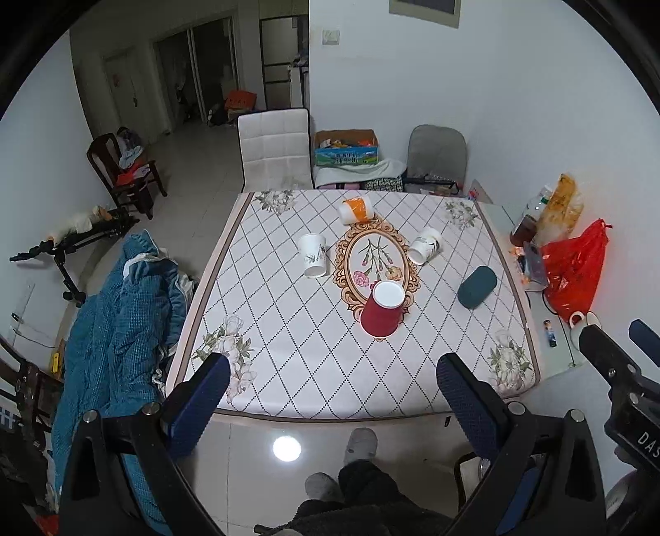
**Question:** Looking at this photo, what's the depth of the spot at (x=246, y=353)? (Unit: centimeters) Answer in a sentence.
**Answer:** The spot at (x=246, y=353) lies at roughly 49.1 cm from the camera.

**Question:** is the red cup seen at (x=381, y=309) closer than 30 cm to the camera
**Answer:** no

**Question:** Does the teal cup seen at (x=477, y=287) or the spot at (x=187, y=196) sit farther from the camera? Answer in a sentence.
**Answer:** Between the teal cup seen at (x=477, y=287) and the spot at (x=187, y=196), the more distant from the lens is the spot at (x=187, y=196).

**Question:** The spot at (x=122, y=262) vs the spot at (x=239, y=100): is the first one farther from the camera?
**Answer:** no

